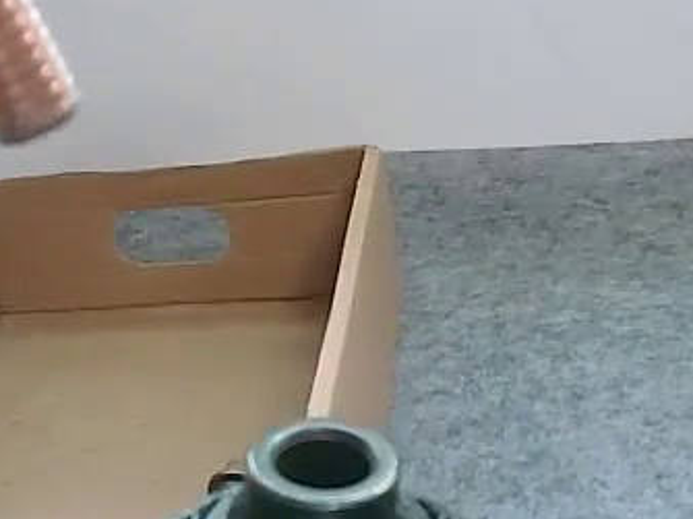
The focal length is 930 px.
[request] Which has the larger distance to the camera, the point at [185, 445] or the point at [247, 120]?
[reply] I'd go with the point at [247, 120].
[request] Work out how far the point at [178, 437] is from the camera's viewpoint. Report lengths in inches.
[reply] Looks like 13.5in.
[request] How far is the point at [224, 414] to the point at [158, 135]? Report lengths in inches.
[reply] ~7.3in
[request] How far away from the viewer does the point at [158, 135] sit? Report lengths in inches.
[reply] The camera is 18.9in from the point at [158, 135].
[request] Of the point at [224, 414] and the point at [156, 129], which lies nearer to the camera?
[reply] The point at [224, 414] is the nearer one.
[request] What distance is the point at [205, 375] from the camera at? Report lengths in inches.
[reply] 14.4in, roughly.
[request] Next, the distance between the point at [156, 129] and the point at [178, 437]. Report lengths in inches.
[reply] It's about 7.5in.
